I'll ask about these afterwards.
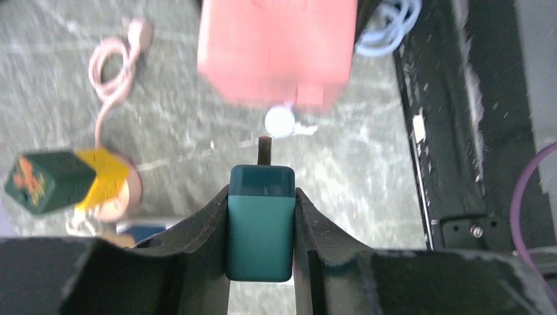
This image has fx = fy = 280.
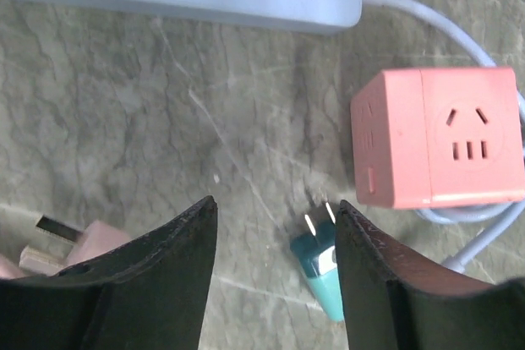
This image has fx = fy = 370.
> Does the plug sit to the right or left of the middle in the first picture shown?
Left.
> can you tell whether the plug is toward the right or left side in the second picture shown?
Right.
